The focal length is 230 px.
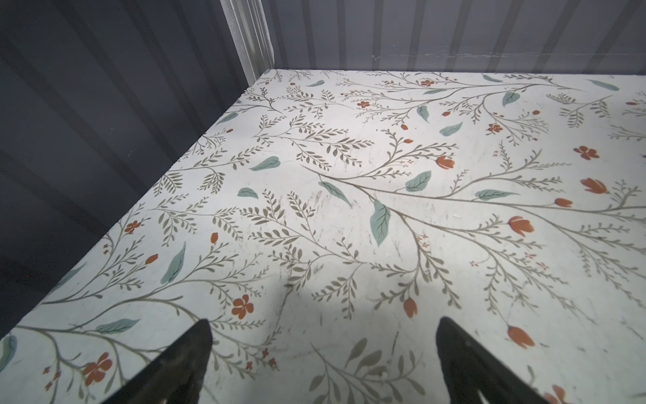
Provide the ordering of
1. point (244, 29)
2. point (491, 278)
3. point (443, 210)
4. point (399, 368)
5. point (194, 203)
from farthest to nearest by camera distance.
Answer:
1. point (244, 29)
2. point (194, 203)
3. point (443, 210)
4. point (491, 278)
5. point (399, 368)

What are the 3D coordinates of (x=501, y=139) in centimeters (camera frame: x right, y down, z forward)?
(17.3, -5.7, 21.8)

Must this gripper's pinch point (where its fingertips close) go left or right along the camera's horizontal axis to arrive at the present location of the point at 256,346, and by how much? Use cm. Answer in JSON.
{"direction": "left", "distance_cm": 4.0}

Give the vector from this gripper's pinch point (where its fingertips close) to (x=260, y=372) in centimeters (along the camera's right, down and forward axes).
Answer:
(-3.5, 3.9, 3.2)

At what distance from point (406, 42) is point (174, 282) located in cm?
40.9

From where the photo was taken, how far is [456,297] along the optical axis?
0.456 feet

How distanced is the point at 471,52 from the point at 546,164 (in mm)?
219

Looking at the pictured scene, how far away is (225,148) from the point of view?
0.263 metres

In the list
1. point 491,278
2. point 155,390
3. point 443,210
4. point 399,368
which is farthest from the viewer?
point 443,210

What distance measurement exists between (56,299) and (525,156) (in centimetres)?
39.6

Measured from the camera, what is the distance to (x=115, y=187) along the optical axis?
0.247 meters

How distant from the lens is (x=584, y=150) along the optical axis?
0.647 ft

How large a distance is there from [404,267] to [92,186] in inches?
11.98

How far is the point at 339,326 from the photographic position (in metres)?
0.137

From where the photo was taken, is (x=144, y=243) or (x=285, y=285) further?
(x=144, y=243)

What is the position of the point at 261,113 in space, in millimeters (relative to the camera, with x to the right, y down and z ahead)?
(-82, -110, 302)

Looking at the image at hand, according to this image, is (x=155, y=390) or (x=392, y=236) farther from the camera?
(x=392, y=236)

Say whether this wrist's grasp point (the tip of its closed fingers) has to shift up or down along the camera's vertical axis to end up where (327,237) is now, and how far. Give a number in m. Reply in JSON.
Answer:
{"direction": "up", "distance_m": 0.025}

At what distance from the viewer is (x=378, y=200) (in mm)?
191

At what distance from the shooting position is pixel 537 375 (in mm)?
113

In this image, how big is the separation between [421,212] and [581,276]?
9.6 centimetres

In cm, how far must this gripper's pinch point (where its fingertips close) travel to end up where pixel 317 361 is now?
4.6

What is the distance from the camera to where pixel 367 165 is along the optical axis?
218mm

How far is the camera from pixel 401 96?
0.286 metres

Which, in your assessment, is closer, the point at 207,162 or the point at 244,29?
the point at 207,162

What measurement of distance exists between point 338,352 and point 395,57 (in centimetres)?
39.2

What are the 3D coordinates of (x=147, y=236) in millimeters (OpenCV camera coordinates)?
(-152, 28, 197)
